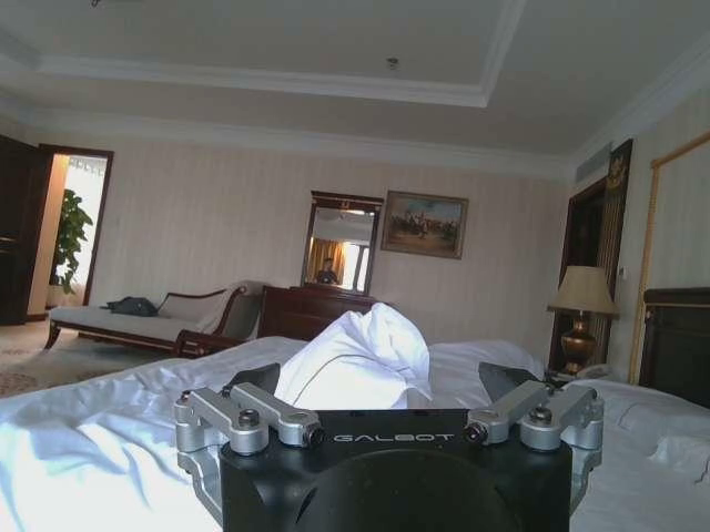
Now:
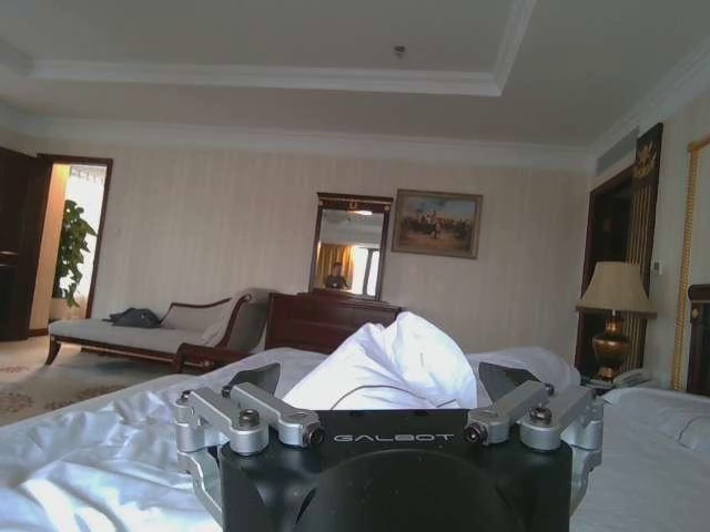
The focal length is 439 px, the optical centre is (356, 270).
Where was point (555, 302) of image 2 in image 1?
[533, 302]
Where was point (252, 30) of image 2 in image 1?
[254, 37]
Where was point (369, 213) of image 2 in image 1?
[361, 212]
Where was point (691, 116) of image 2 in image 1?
[655, 136]
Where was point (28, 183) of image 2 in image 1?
[29, 172]
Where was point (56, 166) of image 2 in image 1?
[56, 157]
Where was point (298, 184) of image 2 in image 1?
[293, 182]
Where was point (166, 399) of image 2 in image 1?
[177, 374]
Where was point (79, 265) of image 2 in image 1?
[76, 253]
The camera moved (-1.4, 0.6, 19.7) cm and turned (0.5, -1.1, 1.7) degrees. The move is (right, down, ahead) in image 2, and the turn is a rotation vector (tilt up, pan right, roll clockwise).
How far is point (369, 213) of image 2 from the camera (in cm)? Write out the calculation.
Match in image 1: (361, 212)
Lens distortion: small
Without the rotation = (361, 212) rotated by (-0.5, 1.1, -1.7) degrees = (368, 216)
Parallax in y = 216 - 213 = 3 px, too small to triangulate
Estimated depth ≈ 406.2 cm
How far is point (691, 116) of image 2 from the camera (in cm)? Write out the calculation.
Match in image 1: (655, 136)
Lens distortion: small
Without the rotation = (655, 136) rotated by (-0.5, 1.1, -1.7) degrees = (663, 129)
Parallax in x = 663 - 691 = -28 px
Pixels from centre = 663 - 356 = 307 px
Depth = (focal length × move right - pixels from centre × move ahead) / parallax = (439 × (-1.4) - 307 × 19.7) / (-28) = (-614.6 - 6047.9) / (-28) = -6662.5 / (-28) = 237.9 cm
